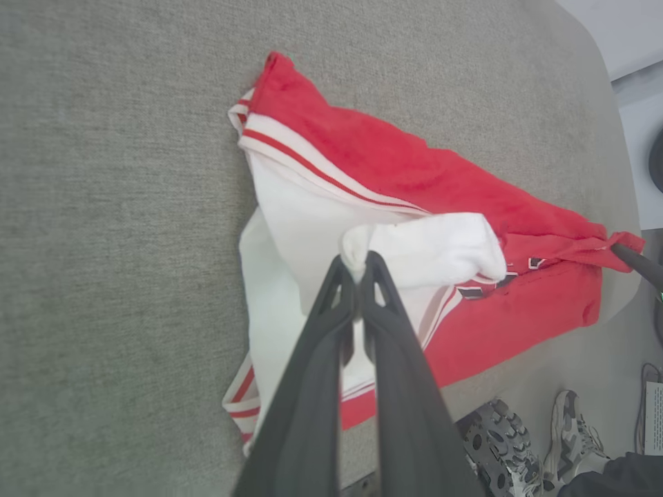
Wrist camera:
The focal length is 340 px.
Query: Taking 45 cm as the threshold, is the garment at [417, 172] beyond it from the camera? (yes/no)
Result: no
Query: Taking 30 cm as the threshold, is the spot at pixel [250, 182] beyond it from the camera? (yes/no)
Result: no
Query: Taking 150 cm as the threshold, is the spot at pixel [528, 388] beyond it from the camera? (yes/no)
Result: no
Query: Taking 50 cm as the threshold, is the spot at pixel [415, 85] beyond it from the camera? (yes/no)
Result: no
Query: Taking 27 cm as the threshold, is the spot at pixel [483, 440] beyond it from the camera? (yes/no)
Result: yes
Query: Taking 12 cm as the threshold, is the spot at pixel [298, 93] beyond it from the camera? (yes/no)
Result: yes
